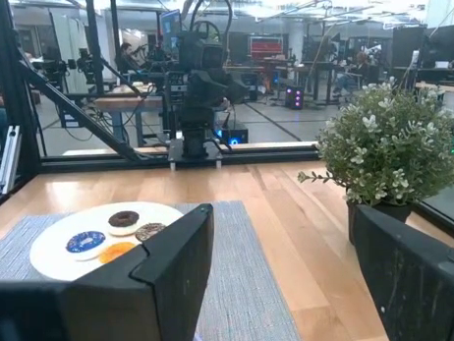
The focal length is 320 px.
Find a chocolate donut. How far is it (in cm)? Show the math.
Position in the image: (124, 218)
Endpoints: (109, 218), (138, 218)
Apparent span = 138 - 109 = 29 px
True span: about 4.3 cm
Depth = focal length * true span / apparent span = 320 * 4.3 / 29 = 47.4 cm
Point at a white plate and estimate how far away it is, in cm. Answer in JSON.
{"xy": [54, 261], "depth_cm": 39.1}
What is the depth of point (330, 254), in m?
0.440
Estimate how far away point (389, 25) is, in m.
4.192
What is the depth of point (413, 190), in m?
0.350
